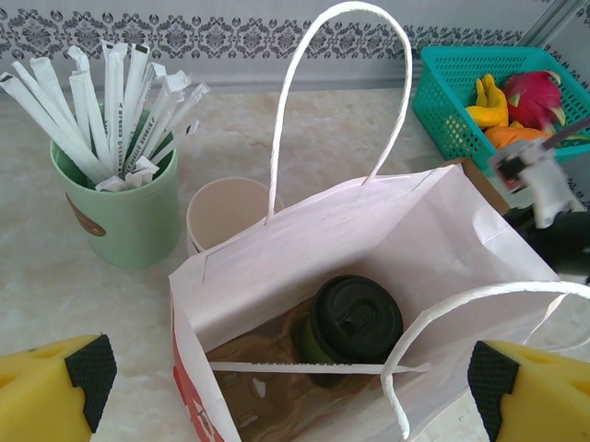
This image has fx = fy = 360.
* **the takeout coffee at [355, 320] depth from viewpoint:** 32 centimetres
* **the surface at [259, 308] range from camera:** 33 centimetres
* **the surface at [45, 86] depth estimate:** 29 centimetres
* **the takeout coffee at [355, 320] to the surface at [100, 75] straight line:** 52 centimetres
